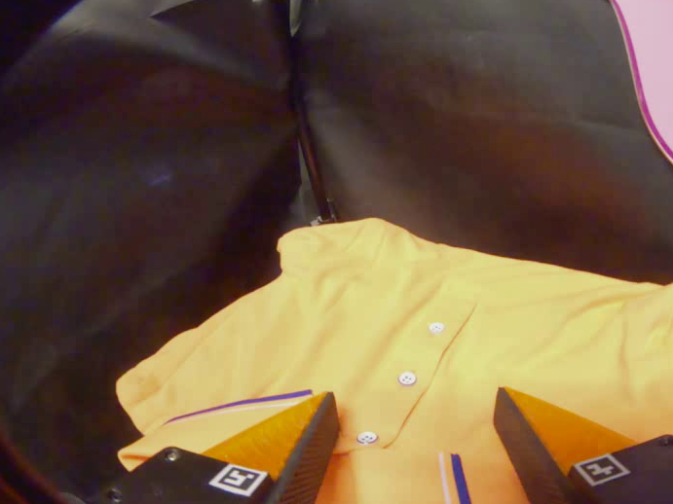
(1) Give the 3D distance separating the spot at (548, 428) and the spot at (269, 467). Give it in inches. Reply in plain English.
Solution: Best guess: 3.7 in.
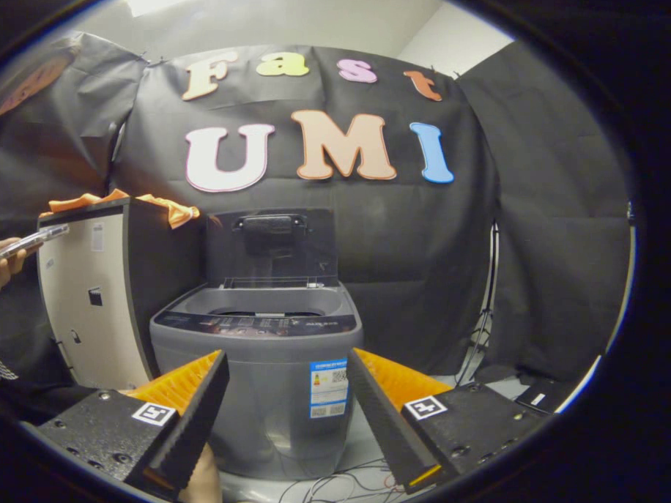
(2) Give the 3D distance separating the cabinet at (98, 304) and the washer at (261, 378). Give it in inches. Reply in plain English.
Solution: Best guess: 16.2 in.
